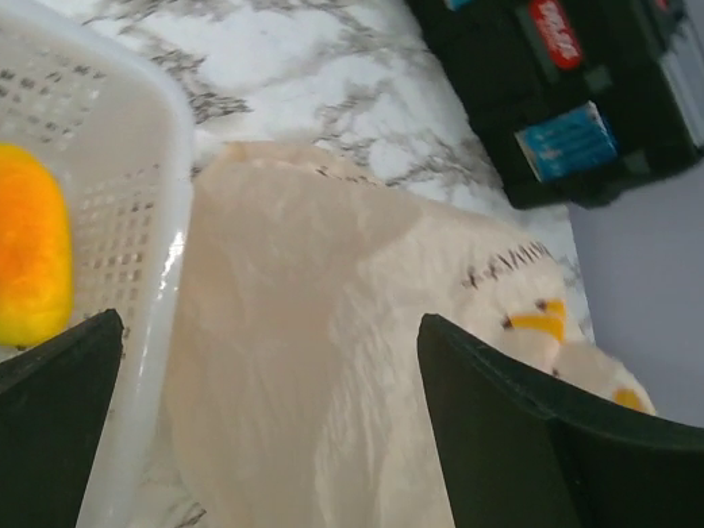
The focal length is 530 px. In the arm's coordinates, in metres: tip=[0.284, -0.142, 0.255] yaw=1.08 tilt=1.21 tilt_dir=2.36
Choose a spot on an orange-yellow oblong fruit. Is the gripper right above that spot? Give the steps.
Orange-yellow oblong fruit: pixel (12, 266)
Where the gripper would land: (57, 361)
Offset right in the image ≈ -0.041 m
Offset up in the image ≈ 0.045 m
Image right, in the arm's axes = (cos(yaw), sin(yaw)) = (cos(1.08), sin(1.08)) = (0.471, 0.882)
Image up, in the arm's axes = (-sin(yaw), cos(yaw)) = (-0.882, 0.471)
Move = offset right · image right + offset up · image up = -0.041 · (0.471, 0.882) + 0.045 · (-0.882, 0.471) = (-0.059, -0.015) m
Target = tip + move = (0.284, -0.142) + (-0.059, -0.015) = (0.225, -0.157) m
Distance to move = √((-0.059)² + (-0.015)²) = 0.061 m
Lined up (within 0.02 m)? 0.061 ≥ 0.02, so no
